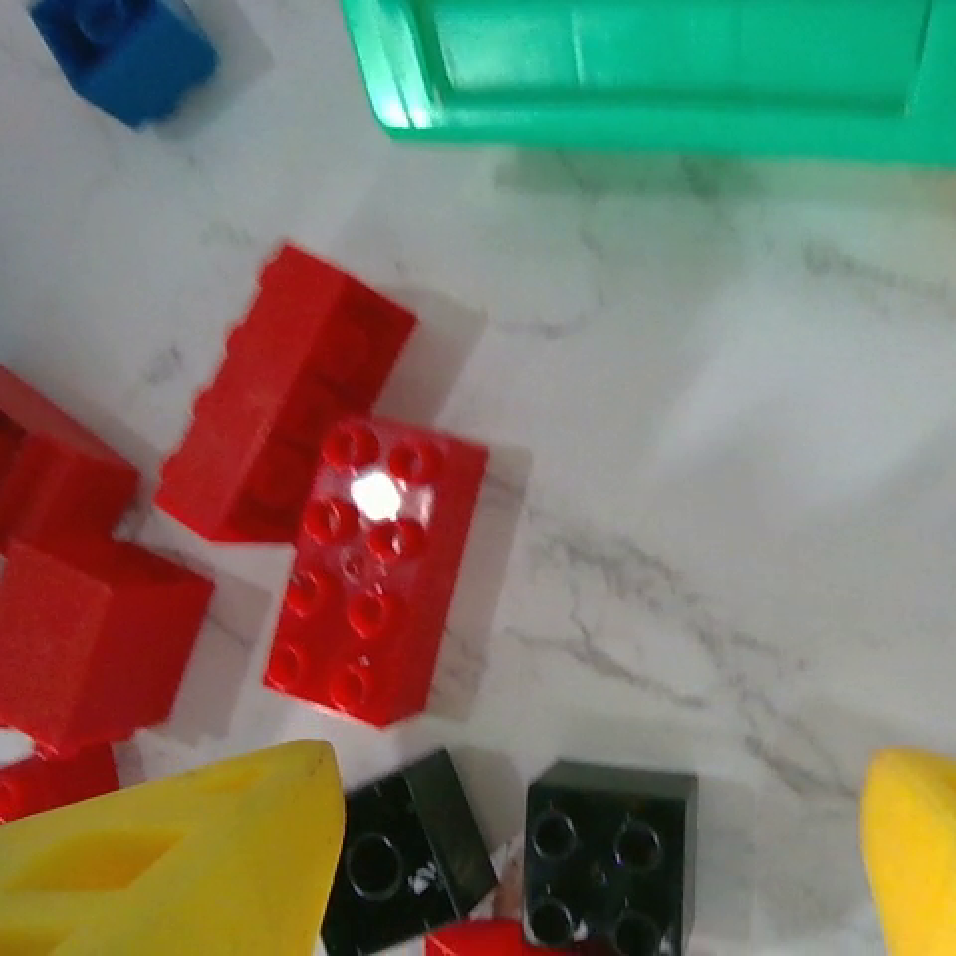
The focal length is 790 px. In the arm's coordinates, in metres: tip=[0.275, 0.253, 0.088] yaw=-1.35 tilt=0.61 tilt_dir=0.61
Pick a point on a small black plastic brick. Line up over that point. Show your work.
Small black plastic brick: at (608, 867)
Where the gripper would land: (696, 701)
Offset right in the picture: about -0.014 m
Offset up in the picture: about -0.029 m
Picture right, in the arm's axes = (cos(yaw), sin(yaw)) = (cos(-1.35), sin(-1.35)) = (0.219, -0.976)
Picture up, in the arm's axes = (-sin(yaw), cos(yaw)) = (0.976, 0.219)
Move = offset right * picture right + offset up * picture up = -0.014 * (0.219, -0.976) + (-0.029) * (0.976, 0.219) = (-0.031, 0.007) m
New position = tip + move = (0.275, 0.253) + (-0.031, 0.007) = (0.244, 0.260) m
Length of the move = sqrt((-0.031)^2 + 0.007^2) = 0.032 m
Lined up before moving (within 0.02 m)? 0.032 >= 0.02, so no
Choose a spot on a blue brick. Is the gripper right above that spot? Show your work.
Blue brick: at (130, 54)
Where the gripper would land: (696, 701)
Offset right in the picture: about -0.133 m
Offset up in the picture: about 0.154 m
Picture right, in the arm's axes = (cos(yaw), sin(yaw)) = (cos(-1.35), sin(-1.35)) = (0.219, -0.976)
Picture up, in the arm's axes = (-sin(yaw), cos(yaw)) = (0.976, 0.219)
Move = offset right * picture right + offset up * picture up = -0.133 * (0.219, -0.976) + 0.154 * (0.976, 0.219) = (0.121, 0.164) m
New position = tip + move = (0.275, 0.253) + (0.121, 0.164) = (0.396, 0.417) m
Length of the move = sqrt(0.121^2 + 0.164^2) = 0.204 m
Lined up (within 0.02 m)? 0.204 >= 0.02, so no
